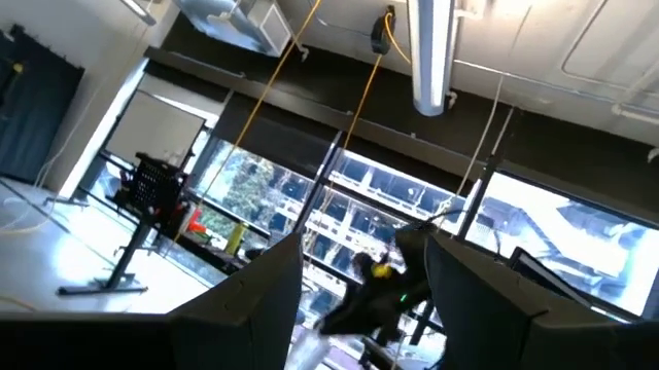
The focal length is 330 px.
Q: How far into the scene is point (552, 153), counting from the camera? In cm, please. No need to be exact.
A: 296
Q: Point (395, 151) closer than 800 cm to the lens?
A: yes
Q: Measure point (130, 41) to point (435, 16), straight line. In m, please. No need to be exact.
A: 4.09
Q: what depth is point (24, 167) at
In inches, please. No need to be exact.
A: 148
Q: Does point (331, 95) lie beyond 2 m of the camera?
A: yes
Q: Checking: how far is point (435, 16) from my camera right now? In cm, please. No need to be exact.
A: 148
